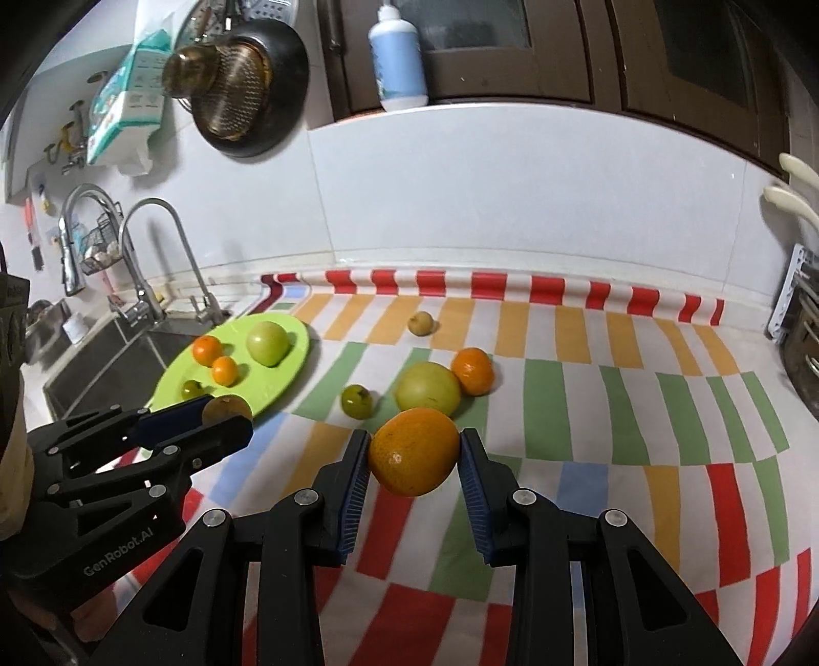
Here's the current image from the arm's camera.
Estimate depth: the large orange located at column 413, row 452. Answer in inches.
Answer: 4.1 inches.
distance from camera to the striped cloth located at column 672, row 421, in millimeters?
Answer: 208 millimeters.
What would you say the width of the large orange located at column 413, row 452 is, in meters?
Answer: 0.035 meters.
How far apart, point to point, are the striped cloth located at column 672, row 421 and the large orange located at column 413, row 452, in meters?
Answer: 0.256 meters.
